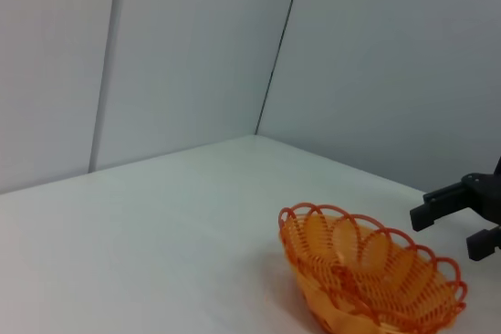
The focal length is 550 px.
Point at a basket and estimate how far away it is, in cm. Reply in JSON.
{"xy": [378, 293], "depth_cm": 43.6}
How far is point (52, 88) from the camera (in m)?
0.488
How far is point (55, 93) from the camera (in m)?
0.493
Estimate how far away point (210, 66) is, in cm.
69.9
